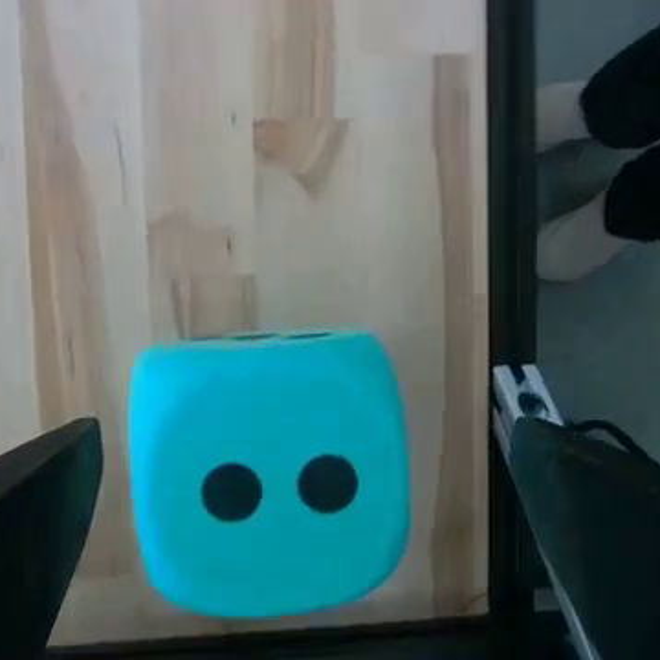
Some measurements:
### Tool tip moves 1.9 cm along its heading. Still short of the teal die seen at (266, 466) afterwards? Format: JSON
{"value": true}

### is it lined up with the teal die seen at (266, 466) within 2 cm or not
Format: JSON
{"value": false}

